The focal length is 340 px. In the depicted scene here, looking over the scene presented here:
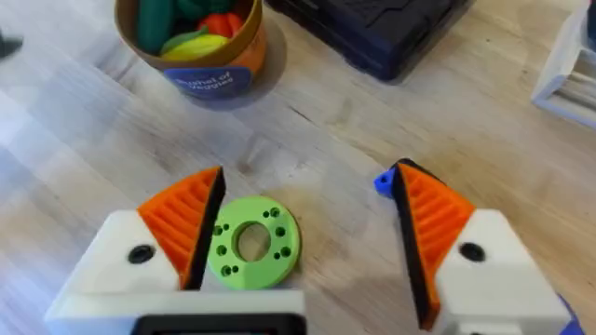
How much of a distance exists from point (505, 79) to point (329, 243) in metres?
0.258

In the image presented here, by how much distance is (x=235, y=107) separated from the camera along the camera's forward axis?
0.387m

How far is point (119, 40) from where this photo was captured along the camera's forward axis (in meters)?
0.435

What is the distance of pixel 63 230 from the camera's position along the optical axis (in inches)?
14.25

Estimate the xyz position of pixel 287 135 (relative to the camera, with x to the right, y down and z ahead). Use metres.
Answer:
(-0.016, -0.029, 0.371)

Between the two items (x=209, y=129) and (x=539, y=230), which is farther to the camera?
(x=209, y=129)

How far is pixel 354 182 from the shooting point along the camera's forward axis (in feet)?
1.137

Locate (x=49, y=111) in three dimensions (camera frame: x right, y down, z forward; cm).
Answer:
(-30.5, -6.2, 41.1)

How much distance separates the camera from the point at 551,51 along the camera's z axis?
0.369m

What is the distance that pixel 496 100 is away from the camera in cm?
36.0

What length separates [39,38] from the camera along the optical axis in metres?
0.449

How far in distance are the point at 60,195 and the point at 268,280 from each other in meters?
0.255

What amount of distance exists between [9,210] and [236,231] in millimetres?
265

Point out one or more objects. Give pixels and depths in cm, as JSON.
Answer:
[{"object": "green disc", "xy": [251, 239], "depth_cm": 33.4}]

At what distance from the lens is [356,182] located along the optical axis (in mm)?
346

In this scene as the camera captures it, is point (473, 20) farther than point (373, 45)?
Yes

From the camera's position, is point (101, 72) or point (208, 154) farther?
point (101, 72)
